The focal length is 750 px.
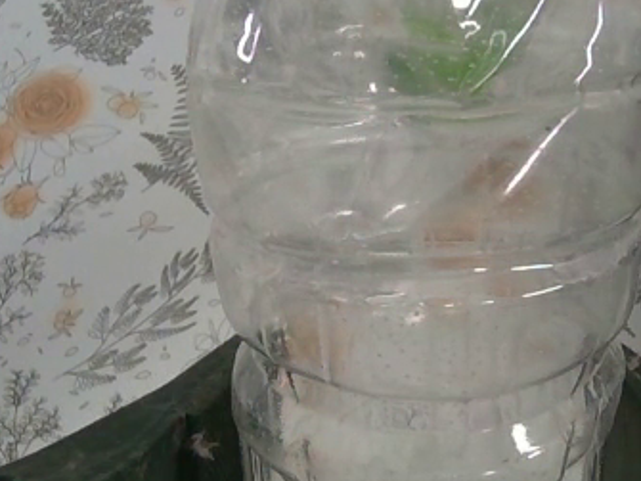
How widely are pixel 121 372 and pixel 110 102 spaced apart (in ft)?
0.497

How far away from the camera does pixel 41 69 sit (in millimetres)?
441

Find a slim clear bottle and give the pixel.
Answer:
(431,269)

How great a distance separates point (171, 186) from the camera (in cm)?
41.1

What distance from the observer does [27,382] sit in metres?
0.376

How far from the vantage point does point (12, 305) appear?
0.391 metres

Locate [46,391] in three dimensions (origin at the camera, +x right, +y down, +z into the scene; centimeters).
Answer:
(-12.8, 7.2, 37.4)

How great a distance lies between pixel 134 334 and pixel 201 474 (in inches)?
11.32

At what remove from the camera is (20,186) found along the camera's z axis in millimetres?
414

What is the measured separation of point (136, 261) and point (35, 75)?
0.128m

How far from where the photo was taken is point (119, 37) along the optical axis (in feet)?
1.466

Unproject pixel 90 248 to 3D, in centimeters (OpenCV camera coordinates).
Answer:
(-11.5, 0.4, 40.0)

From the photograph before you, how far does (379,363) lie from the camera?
0.106 m

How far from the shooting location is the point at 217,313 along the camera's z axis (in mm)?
384
